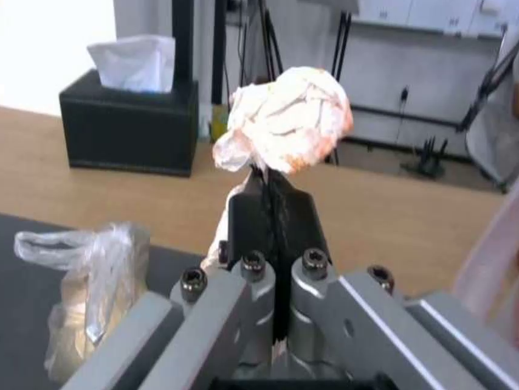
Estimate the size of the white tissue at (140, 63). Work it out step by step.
Physical span ≈ 12.4 cm
Endpoints: (95, 63), (174, 63)
Span in the image = 174 - 95 = 79 px
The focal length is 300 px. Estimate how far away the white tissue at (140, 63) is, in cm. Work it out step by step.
Depth = focal length · physical span / span in the image = 300 · 12.4 / 79 = 47.1 cm
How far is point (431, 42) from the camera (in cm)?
265.5
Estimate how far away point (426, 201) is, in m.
0.536
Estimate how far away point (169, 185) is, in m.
0.481
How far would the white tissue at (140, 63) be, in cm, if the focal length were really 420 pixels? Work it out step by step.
Depth = focal length · physical span / span in the image = 420 · 12.4 / 79 = 65.9 cm
